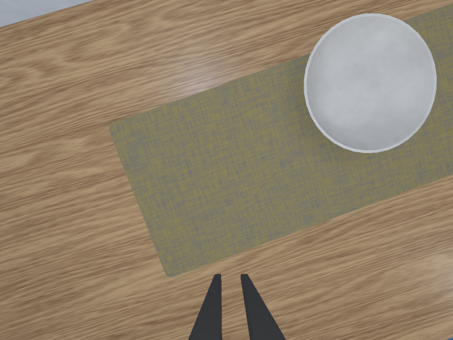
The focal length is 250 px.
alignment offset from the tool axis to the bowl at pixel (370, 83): 18 centimetres to the right / 15 centimetres up
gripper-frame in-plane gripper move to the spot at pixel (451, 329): 31 centimetres to the right / 18 centimetres down
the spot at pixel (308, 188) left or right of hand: right
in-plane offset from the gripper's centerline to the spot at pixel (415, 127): 21 centimetres to the right / 10 centimetres up
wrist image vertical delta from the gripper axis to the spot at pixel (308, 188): 2 centimetres up
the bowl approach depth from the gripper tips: 17 centimetres
